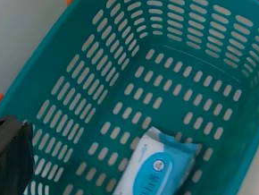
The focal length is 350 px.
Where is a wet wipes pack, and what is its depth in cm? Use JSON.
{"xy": [150, 185], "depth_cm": 47.7}
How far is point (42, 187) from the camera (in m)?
0.482
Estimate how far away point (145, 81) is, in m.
0.585
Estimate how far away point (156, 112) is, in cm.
56.7
